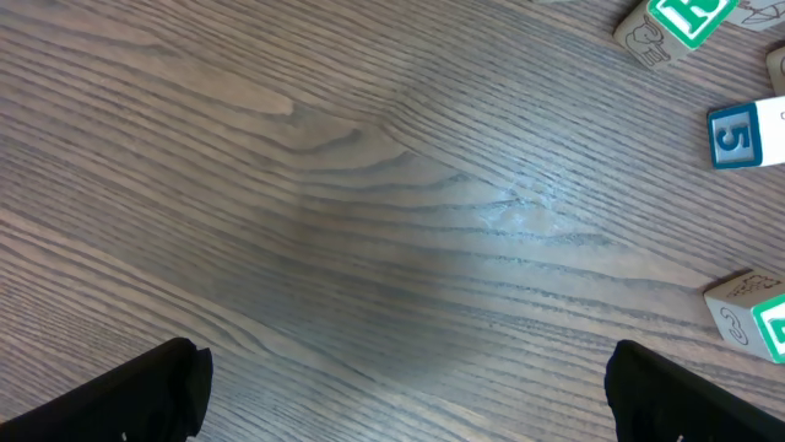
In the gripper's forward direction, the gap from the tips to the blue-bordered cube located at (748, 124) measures 114 mm.
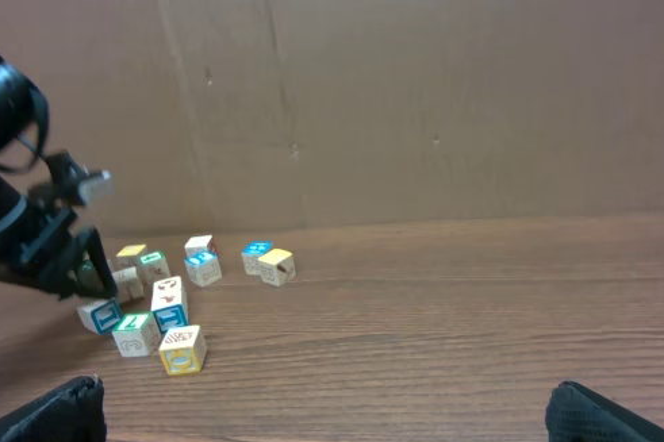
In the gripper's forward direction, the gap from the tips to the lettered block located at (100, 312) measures 311 mm.
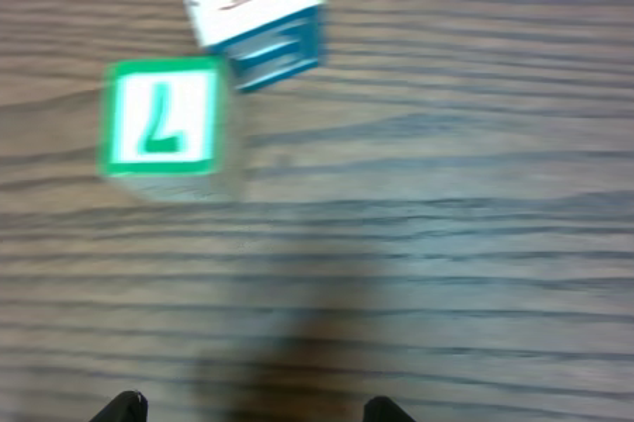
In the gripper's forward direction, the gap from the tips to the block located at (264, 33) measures 55 mm.
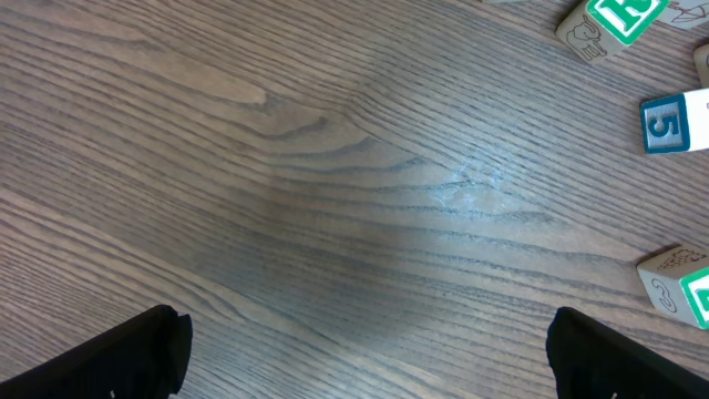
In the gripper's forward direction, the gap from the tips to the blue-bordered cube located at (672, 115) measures 116 mm.
